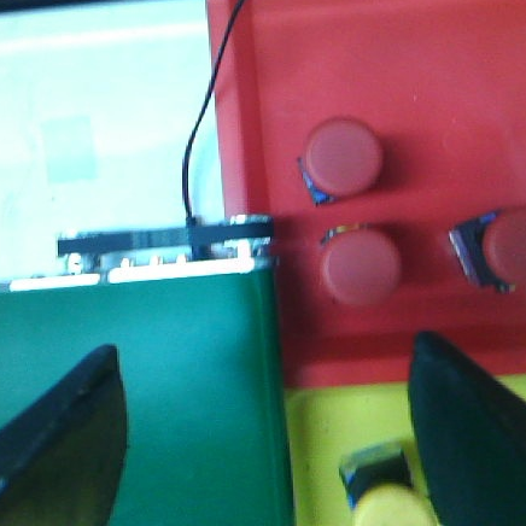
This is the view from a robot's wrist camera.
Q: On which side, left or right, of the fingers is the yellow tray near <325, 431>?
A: right
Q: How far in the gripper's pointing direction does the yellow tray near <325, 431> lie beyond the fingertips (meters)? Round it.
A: 0.18 m
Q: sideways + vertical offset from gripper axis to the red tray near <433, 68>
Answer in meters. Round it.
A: right 0.10 m, up 0.03 m
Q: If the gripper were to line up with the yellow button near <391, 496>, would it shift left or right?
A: right
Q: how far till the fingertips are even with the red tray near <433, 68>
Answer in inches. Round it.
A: 10 in
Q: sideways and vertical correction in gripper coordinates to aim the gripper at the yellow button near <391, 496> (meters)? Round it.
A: right 0.05 m, down 0.14 m
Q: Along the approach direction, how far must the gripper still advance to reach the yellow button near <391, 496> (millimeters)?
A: 110 mm
